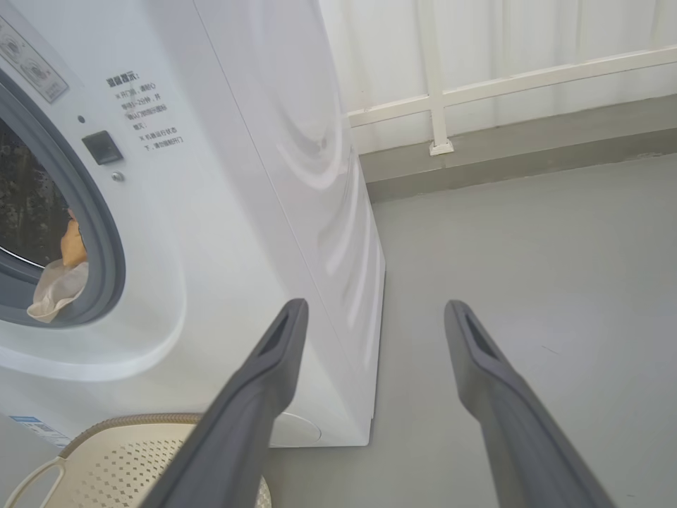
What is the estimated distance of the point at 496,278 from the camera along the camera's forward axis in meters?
0.66

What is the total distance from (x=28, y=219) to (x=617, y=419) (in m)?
0.89

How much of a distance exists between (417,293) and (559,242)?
319 mm

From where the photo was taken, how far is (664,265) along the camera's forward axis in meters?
0.56

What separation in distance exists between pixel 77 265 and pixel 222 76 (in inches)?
14.50

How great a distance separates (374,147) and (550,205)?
62.1cm

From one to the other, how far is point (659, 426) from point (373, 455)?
0.36 m

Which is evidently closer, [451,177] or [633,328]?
[633,328]

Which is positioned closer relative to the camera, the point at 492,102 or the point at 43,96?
the point at 43,96

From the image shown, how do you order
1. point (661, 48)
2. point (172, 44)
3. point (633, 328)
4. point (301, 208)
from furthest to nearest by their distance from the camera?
point (661, 48) > point (633, 328) > point (301, 208) > point (172, 44)

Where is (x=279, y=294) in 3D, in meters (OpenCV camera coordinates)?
(-0.049, 0.034, 0.291)

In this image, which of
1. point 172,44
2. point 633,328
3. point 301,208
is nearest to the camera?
point 172,44

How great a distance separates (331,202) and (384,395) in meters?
0.31

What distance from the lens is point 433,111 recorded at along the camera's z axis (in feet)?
3.46

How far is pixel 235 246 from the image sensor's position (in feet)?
0.89

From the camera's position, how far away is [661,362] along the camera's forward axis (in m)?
0.42

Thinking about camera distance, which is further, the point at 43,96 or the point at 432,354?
the point at 432,354

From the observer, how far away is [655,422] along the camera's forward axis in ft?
1.20

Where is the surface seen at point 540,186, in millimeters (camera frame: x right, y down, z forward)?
(541, -181, 897)

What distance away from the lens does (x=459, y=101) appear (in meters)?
1.03

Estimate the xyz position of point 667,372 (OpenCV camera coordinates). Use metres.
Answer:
(0.442, 0.158, 0.408)

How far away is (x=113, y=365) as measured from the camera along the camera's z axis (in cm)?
43.4

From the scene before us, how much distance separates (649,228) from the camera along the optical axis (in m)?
0.64
